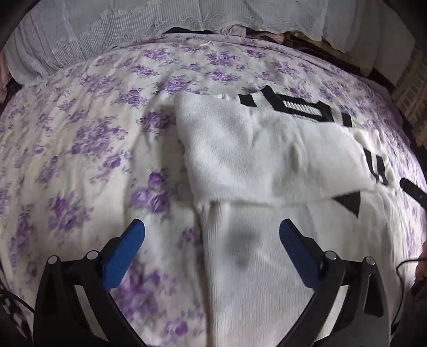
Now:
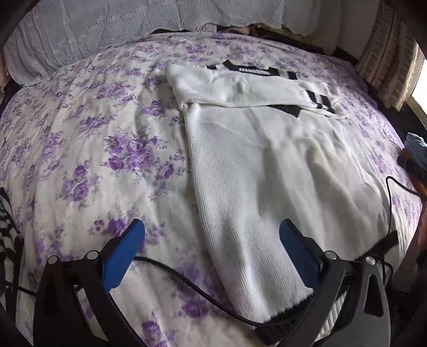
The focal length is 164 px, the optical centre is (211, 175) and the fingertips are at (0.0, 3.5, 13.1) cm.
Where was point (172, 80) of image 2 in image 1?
[185, 131]
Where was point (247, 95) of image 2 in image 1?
[304, 178]
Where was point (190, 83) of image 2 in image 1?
[217, 147]
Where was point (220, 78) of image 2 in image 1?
[264, 132]
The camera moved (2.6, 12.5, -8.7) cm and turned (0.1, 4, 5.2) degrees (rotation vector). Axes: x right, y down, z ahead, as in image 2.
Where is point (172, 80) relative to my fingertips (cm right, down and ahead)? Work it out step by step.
In image 1: (185, 131)
Lens distortion: too large to triangulate
Depth by eye ≈ 24.4 cm
Right of the camera ≈ -6.7 cm
Down from the camera ≈ -16.4 cm
Offset = (right, down, depth) - fingertips = (-6.7, -16.4, 24.4) - (0.0, 3.5, 13.1) = (-6.7, -19.9, 11.3) cm
Would closing now pinch that exact spot? no
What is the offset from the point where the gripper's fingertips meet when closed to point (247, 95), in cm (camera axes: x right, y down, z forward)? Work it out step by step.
In image 1: (304, 178)
Lens distortion: too large to triangulate
Depth by eye ≈ 24.2 cm
Right of the camera ≈ 5.9 cm
Down from the camera ≈ -13.0 cm
Offset = (right, down, depth) - fingertips = (5.9, -13.0, 24.2) - (0.0, 3.5, 13.1) = (5.9, -16.5, 11.1) cm
Would closing now pinch that exact spot? no
